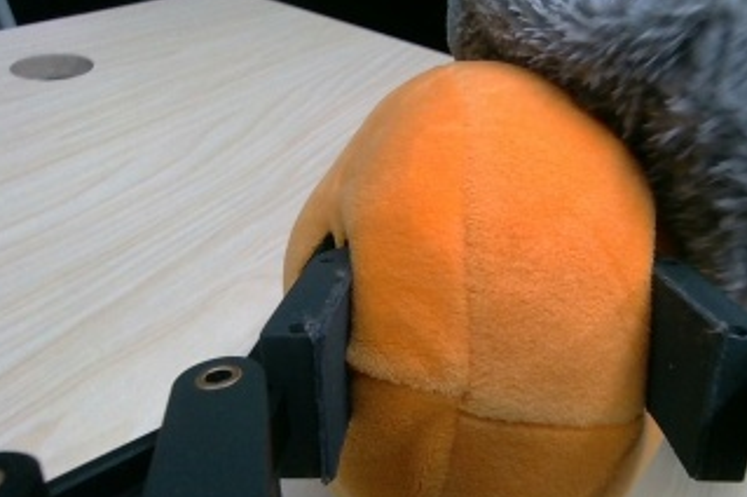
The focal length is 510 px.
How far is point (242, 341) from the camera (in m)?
0.209
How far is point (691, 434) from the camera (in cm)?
7.3
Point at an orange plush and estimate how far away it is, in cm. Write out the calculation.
Location: (478, 195)
Edges: (354, 297), (649, 293)
Span in pixels = √((649 - 354)² + (297 - 293)²) = 295 px
Actual span ≈ 5.0 cm
Distance = focal length × actual span / span in pixels = 510 × 5.0 / 295 = 8.6 cm
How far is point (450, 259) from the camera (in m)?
0.081
